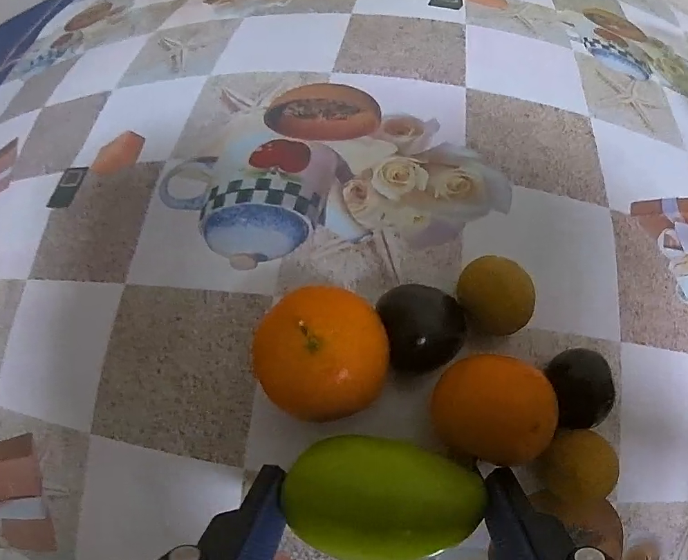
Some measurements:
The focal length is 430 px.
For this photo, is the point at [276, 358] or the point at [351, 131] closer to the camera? In the depth comparison of the point at [276, 358] and the point at [351, 131], the closer one is the point at [276, 358].
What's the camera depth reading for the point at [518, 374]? The point at [518, 374] is at a depth of 107mm.
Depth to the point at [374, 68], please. Measured from the camera, the point at [374, 68] is 198mm away.
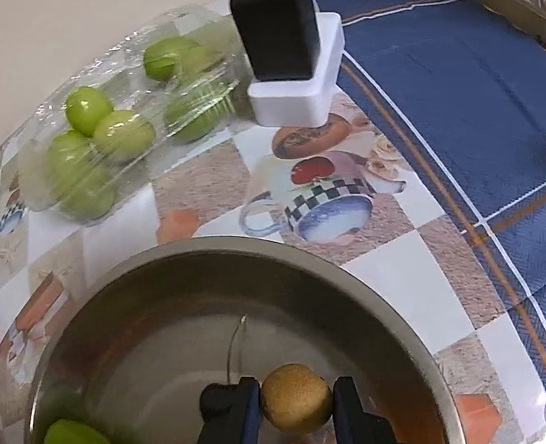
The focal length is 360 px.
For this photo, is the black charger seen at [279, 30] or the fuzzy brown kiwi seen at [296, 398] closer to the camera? In the depth comparison of the black charger seen at [279, 30] and the fuzzy brown kiwi seen at [296, 398], the closer one is the fuzzy brown kiwi.
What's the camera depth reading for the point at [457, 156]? The point at [457, 156] is at a depth of 193mm.
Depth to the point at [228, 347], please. Measured from the camera, the point at [228, 347] is 171mm away.
